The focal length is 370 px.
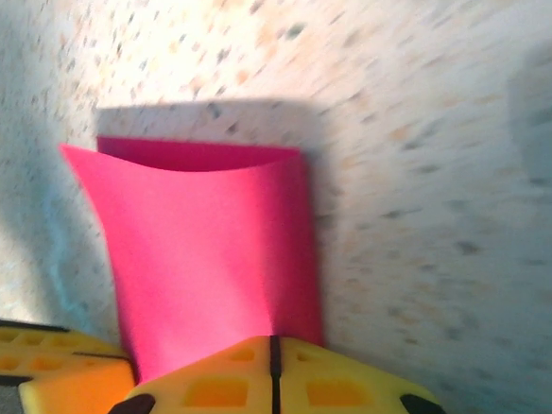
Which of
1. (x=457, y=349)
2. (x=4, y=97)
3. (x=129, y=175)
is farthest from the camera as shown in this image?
(x=4, y=97)

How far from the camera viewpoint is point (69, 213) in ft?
0.514

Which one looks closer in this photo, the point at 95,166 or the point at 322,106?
the point at 322,106

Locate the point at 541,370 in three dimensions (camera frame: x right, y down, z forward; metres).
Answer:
(0.043, 0.027, 0.059)

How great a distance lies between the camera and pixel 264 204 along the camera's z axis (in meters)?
0.082

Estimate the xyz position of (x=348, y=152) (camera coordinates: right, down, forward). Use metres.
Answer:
(0.014, -0.011, 0.073)

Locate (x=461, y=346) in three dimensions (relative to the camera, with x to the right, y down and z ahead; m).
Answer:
(0.034, 0.025, 0.067)

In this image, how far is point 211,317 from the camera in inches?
4.17

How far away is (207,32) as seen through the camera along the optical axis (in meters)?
0.090

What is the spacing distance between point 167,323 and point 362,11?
4.14 inches

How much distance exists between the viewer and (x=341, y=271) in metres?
0.079

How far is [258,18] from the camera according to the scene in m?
0.080

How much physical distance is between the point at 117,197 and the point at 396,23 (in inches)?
3.74

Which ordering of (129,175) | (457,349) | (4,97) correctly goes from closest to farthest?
(457,349) < (129,175) < (4,97)

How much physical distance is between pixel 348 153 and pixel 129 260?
0.290 feet

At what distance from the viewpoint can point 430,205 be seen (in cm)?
6.6

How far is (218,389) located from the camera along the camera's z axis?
6.9cm

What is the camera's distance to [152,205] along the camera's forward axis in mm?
109

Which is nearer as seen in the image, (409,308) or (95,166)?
(409,308)

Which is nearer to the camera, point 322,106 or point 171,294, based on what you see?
point 322,106

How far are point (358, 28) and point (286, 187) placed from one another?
0.033 metres

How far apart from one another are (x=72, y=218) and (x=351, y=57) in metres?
0.138

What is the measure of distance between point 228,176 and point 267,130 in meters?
0.014
